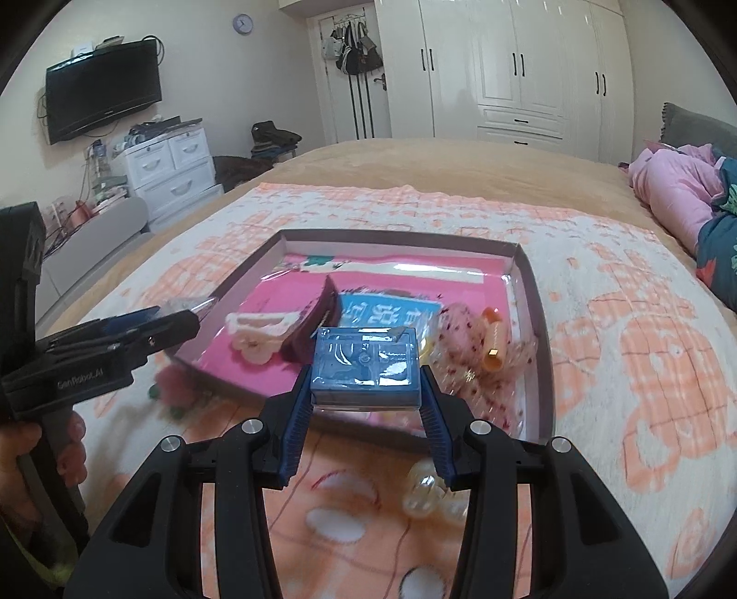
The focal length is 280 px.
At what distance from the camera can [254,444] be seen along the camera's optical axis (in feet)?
0.219

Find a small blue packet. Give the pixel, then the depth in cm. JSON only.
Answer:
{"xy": [365, 362], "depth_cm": 10.5}

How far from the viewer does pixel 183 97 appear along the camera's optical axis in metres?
1.252

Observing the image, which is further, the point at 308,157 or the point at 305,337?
the point at 308,157

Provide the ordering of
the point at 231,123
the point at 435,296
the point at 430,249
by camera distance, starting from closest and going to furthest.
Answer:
the point at 435,296 → the point at 430,249 → the point at 231,123

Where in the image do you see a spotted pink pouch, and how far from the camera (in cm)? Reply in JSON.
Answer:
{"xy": [465, 341], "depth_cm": 19.3}

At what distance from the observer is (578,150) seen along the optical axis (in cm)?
170.1

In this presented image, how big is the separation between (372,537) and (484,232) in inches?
14.88

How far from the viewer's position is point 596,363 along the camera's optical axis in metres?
0.181

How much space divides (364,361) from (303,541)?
0.122m

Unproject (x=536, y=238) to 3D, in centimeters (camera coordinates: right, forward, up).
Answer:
(24.7, 34.9, 9.2)

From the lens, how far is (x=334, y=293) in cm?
26.8

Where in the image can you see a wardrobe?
(506, 69)

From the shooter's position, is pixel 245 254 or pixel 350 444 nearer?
pixel 350 444

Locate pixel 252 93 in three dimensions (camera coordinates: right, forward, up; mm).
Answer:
(-996, 1826, 1835)

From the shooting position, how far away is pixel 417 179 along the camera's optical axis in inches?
25.25

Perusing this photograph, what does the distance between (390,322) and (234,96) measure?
8.140ft

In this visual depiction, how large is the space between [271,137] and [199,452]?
2.513 metres

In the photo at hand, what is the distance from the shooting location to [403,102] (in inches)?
81.91

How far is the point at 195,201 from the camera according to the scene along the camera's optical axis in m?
1.312

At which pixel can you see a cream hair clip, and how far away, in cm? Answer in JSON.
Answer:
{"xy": [258, 330], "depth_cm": 22.9}
